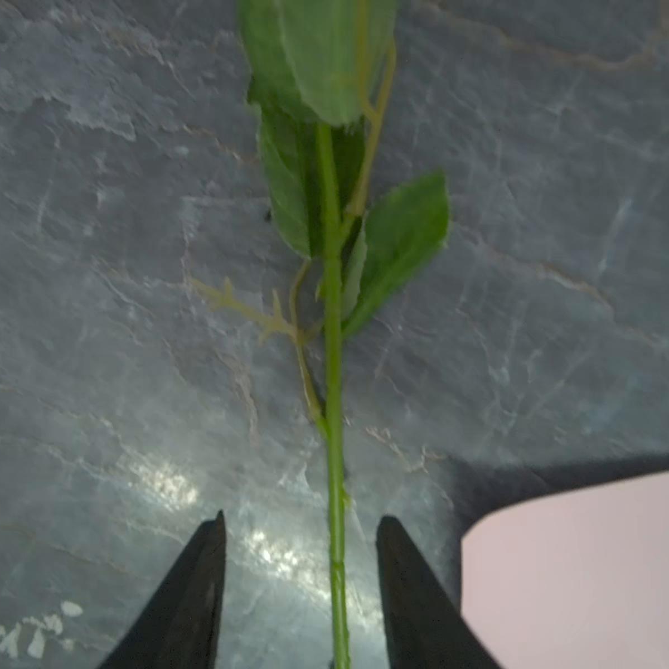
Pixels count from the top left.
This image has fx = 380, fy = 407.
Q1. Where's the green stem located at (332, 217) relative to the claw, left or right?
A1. Right

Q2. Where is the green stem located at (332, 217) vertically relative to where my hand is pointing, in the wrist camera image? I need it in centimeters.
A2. 6.8 centimetres up

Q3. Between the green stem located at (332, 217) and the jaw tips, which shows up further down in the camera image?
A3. The jaw tips

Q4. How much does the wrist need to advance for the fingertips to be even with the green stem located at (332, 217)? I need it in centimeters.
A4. 3.8 centimetres

